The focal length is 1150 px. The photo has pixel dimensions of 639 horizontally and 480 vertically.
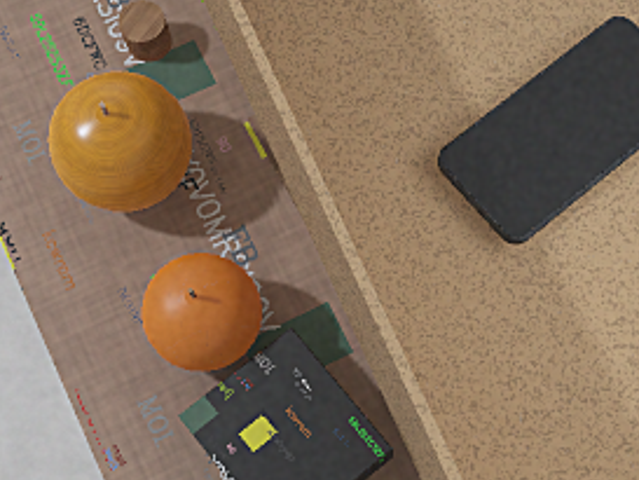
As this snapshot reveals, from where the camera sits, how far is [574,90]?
25.18 inches

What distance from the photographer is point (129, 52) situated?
67.2cm

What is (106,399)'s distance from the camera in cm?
60.6

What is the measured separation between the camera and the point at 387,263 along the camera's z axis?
24.40 inches
